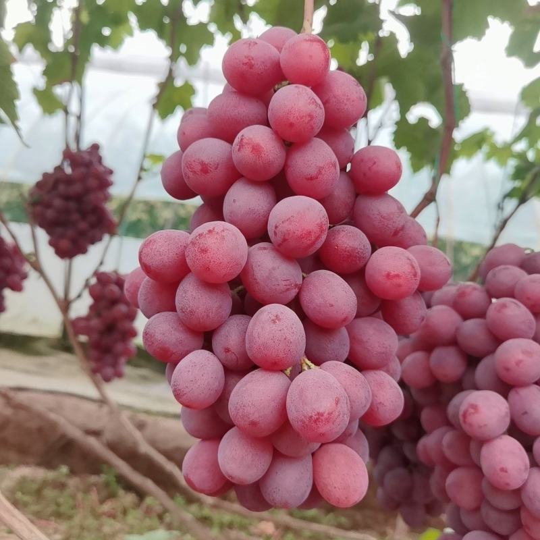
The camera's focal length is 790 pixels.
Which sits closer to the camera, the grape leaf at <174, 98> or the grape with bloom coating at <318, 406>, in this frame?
grape with bloom coating
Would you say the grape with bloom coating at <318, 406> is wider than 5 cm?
no
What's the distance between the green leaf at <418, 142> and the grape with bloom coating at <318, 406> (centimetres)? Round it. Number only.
33
